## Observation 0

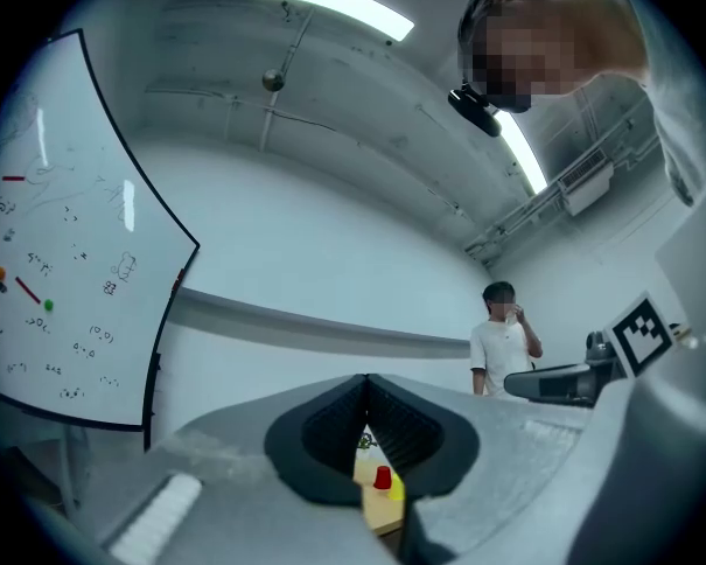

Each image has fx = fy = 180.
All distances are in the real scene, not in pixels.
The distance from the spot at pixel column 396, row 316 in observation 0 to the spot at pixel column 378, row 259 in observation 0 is 49 cm.
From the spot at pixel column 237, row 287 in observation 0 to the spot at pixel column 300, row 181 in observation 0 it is 117 cm.
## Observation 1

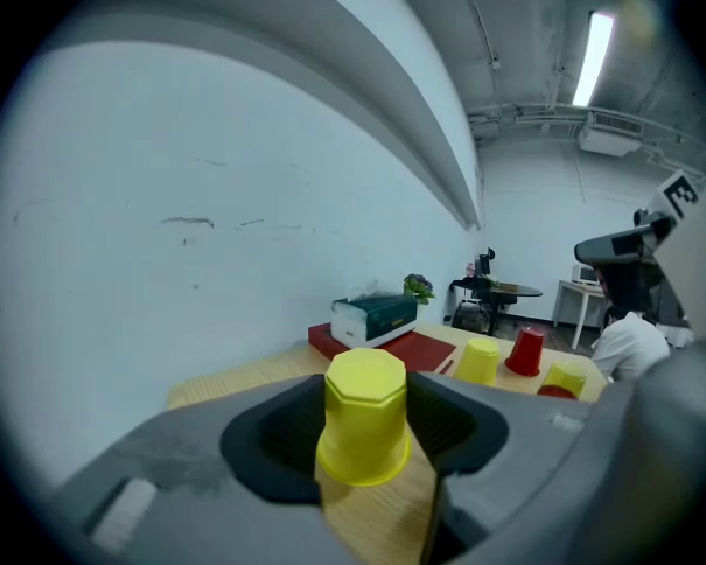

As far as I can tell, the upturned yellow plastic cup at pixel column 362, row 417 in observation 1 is 7 cm from the camera.
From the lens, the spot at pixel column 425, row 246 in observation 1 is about 89 cm away.
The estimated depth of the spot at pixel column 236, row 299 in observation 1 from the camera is 27 cm.
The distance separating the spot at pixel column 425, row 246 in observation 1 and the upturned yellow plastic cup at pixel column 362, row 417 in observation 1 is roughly 94 cm.
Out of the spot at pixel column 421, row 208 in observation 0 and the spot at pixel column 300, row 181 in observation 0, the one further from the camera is the spot at pixel column 421, row 208 in observation 0.
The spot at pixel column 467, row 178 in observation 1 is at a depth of 106 cm.
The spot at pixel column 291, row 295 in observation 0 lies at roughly 92 cm from the camera.
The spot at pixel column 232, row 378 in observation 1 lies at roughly 23 cm from the camera.
